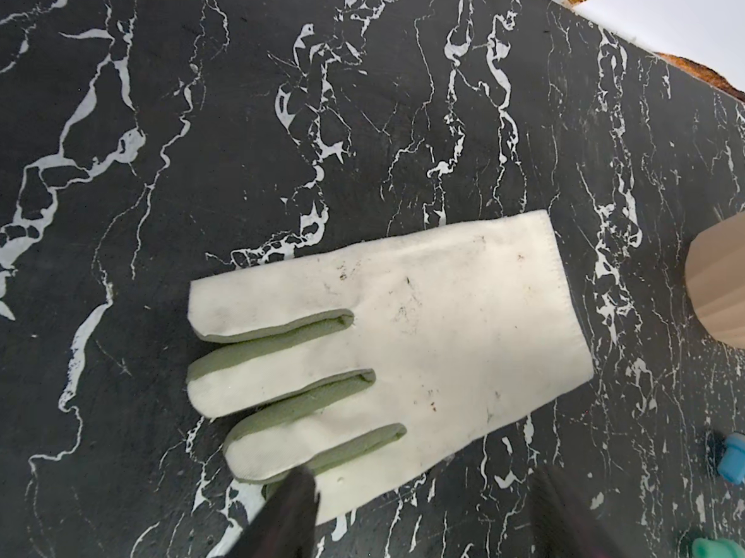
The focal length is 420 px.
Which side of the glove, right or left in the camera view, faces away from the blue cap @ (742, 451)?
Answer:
Left
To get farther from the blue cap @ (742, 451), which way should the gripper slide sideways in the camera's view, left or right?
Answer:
Left
